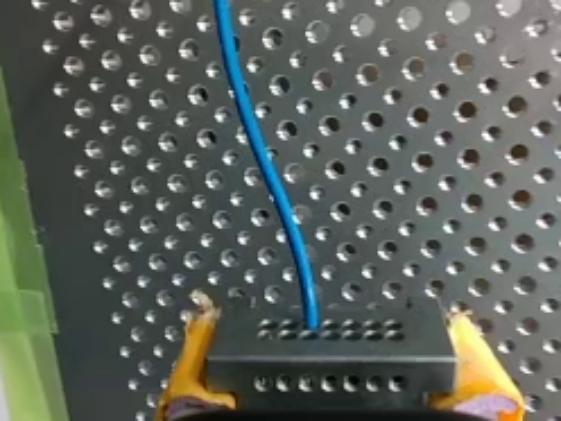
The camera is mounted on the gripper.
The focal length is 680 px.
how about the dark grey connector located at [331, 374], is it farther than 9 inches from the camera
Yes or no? No
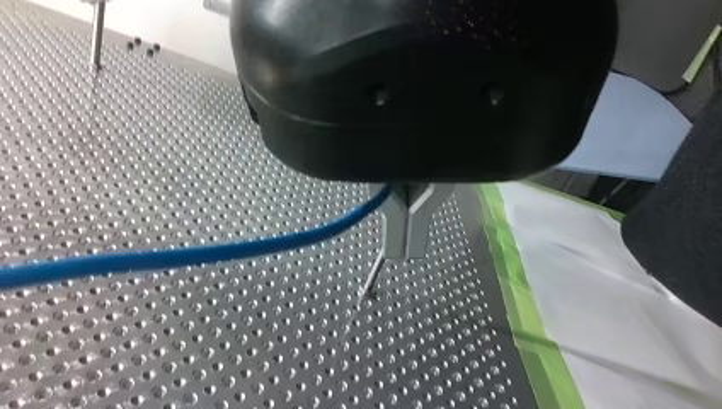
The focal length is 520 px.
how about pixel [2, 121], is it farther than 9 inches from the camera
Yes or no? Yes
